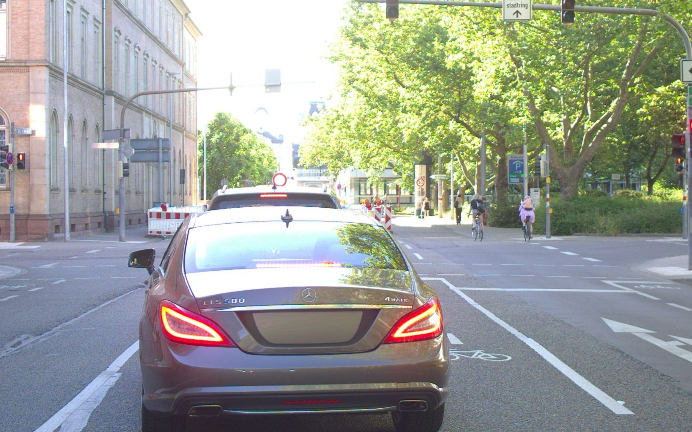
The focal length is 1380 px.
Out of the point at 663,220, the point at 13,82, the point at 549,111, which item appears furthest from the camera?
the point at 549,111

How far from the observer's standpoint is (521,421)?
9.34m

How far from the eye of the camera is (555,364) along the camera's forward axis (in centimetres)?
1257

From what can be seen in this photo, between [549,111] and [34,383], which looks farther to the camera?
[549,111]

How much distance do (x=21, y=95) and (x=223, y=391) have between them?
132ft

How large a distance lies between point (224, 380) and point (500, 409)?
3.09 m

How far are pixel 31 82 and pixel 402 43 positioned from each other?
30.5 meters

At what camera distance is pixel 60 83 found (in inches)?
1818

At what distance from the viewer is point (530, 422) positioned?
930 centimetres

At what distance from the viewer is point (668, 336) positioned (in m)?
15.5

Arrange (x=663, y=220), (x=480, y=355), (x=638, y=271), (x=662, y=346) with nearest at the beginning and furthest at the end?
(x=480, y=355), (x=662, y=346), (x=638, y=271), (x=663, y=220)

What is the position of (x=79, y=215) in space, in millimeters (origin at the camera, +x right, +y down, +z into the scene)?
(-8994, -9, 46413)

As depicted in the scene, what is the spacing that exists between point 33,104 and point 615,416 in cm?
3886

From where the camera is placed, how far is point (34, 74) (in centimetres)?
4609

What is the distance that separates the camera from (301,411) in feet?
24.6

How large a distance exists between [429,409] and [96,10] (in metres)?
47.8

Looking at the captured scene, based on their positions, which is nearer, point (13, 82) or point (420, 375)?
point (420, 375)

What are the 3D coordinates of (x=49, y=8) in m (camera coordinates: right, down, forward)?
(-9.94, -6.91, 45.98)

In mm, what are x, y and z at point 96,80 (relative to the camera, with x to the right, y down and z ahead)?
(-9579, -5163, 52657)

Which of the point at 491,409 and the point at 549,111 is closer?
the point at 491,409

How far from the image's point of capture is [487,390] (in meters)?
10.8

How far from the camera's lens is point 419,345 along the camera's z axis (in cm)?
769

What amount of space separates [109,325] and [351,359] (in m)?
9.42
